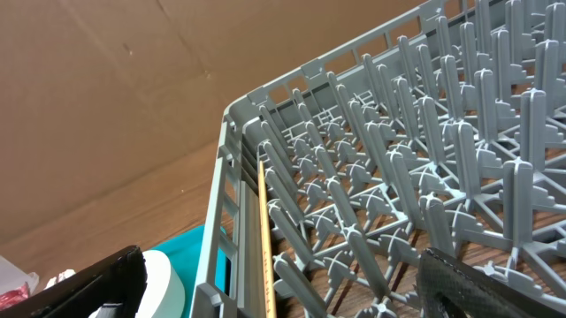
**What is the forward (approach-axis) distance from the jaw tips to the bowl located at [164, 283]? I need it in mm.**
138 mm

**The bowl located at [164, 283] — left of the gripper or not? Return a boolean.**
true

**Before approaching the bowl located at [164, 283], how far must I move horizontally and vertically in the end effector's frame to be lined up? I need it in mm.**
119 mm to the left and 166 mm down

